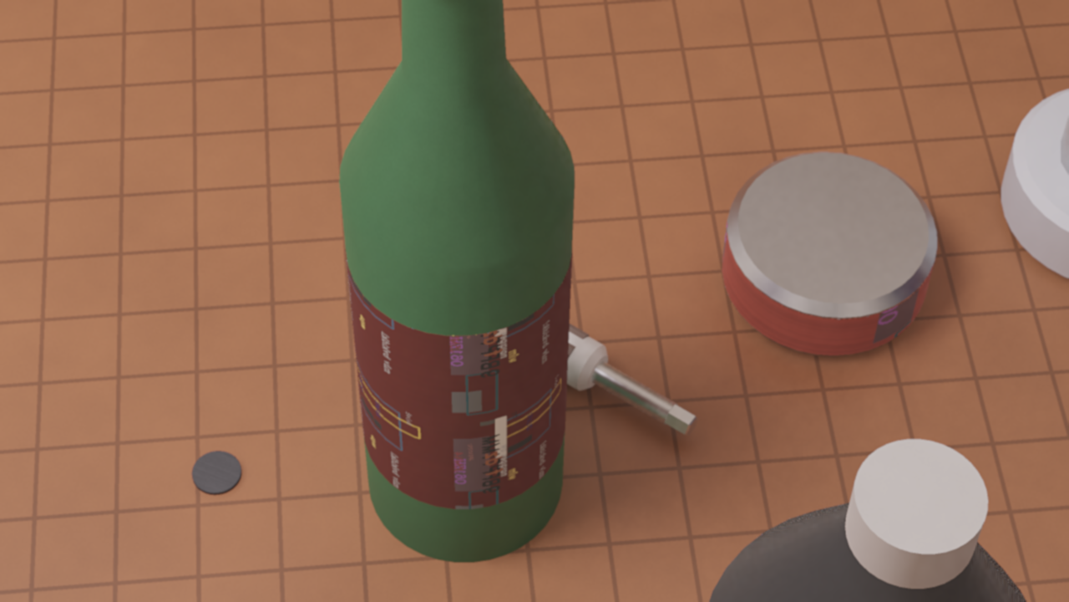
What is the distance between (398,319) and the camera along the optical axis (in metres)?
0.72

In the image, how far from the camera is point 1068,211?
898mm

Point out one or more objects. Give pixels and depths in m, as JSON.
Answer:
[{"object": "coin", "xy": [216, 472], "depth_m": 0.859}]

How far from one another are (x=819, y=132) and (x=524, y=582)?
0.846ft

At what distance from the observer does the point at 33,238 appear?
0.93 m

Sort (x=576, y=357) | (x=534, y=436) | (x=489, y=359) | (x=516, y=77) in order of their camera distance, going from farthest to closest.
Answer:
(x=576, y=357) > (x=534, y=436) > (x=489, y=359) > (x=516, y=77)

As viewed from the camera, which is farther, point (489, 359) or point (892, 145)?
point (892, 145)

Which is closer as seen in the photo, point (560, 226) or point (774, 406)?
point (560, 226)

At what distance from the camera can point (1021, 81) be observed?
3.233 ft

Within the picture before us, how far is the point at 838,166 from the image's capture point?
0.91m

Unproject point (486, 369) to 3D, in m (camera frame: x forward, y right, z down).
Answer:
(0.735, -0.016, 0.023)

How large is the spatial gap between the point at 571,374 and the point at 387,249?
7.70 inches

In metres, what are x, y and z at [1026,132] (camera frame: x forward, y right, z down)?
(0.922, 0.206, -0.070)

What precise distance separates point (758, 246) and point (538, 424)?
15.1 cm

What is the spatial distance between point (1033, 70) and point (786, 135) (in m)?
0.12

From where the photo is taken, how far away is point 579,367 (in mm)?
870

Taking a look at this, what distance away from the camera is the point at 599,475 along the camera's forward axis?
0.86m

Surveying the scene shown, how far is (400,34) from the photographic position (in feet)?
3.27
